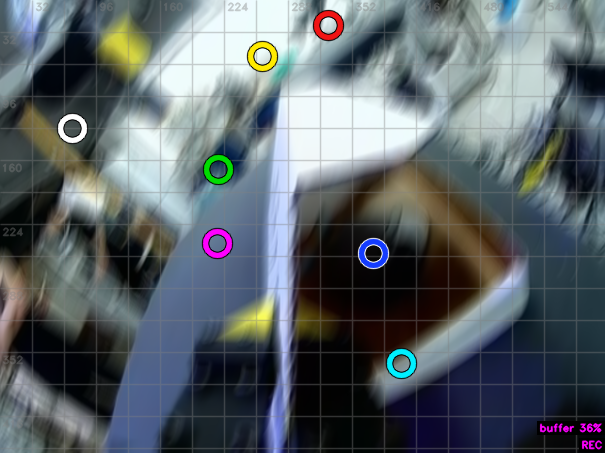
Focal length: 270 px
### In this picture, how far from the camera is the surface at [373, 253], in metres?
0.20m

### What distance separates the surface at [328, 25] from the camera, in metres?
3.48m

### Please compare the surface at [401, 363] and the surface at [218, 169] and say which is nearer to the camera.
the surface at [401, 363]

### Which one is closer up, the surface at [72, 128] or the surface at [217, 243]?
the surface at [217, 243]

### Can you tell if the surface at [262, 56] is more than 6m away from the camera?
no

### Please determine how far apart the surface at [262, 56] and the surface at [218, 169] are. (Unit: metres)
2.18m

